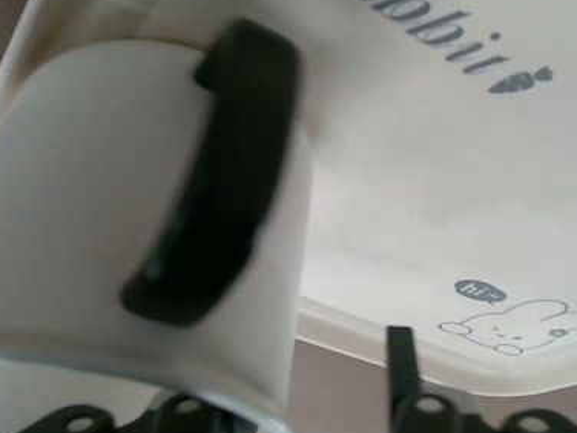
> What's the forward offset of the tray at (554, 165) from the fingertips along the tool axis? Answer in a sentence.
Only counting the approach direction, the tray at (554, 165) is forward of the fingertip plane by 0.030 metres.
> Shift the hand to face the tray at (554, 165): how much over and up or down? Answer in a sentence.
Aiming the tool tip at the tray at (554, 165) without moving forward requires 0.072 metres to the right and 0.057 metres up.
